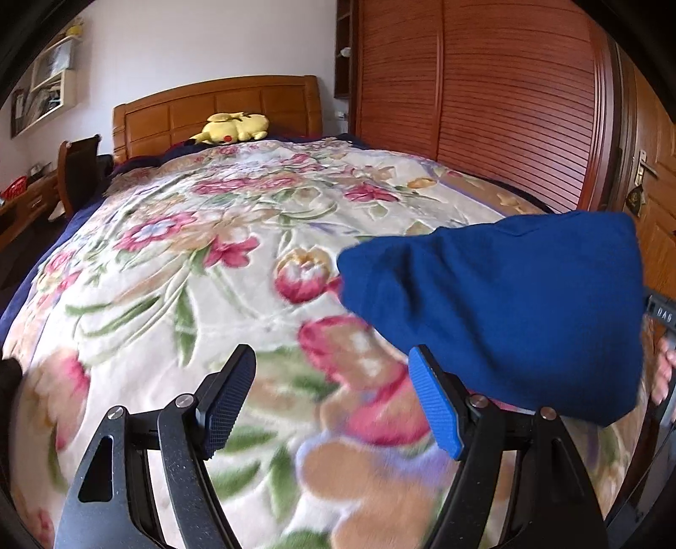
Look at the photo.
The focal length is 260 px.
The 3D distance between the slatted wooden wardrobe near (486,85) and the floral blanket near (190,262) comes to 106.1 centimetres.
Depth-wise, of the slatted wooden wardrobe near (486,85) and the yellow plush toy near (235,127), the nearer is the slatted wooden wardrobe.
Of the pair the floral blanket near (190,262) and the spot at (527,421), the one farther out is the floral blanket near (190,262).
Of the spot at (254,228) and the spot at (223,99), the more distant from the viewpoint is the spot at (223,99).
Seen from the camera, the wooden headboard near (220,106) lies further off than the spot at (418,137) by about 24.2 centimetres.
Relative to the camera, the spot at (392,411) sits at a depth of 19.2 centimetres.
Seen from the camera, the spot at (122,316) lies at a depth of 25.9 centimetres.
